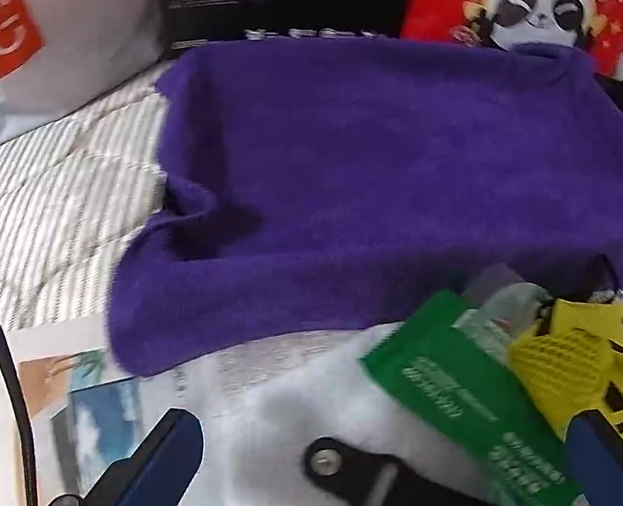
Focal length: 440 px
The range from the camera to the purple towel located at <393, 194> is 24.1 cm.
In camera coordinates, the surface at <342, 386> has a depth of 17.7 cm.
The segment joining the white cloth located at <294, 470> and the green packet located at <478, 421> has a length of 7.3 cm.
Of the surface at <59, 187> and the white cloth located at <294, 470>, the one nearer the lens is the white cloth located at <294, 470>.
